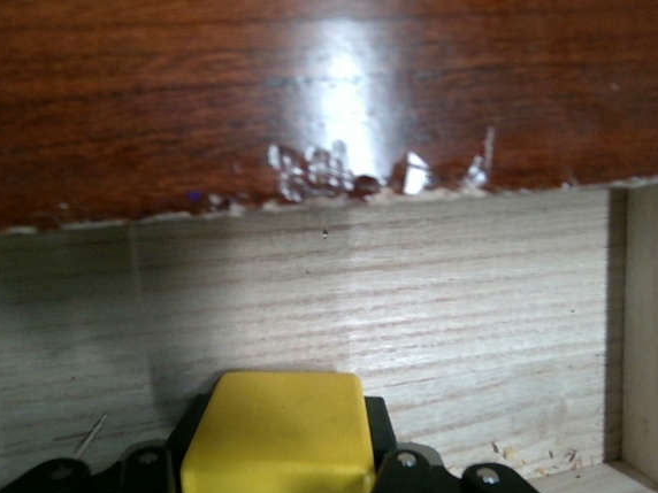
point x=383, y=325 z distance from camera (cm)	17.3
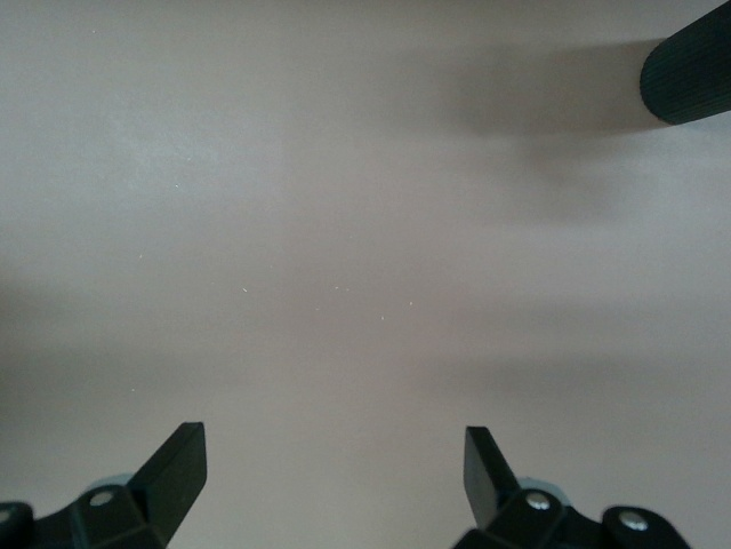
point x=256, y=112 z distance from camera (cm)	50.3
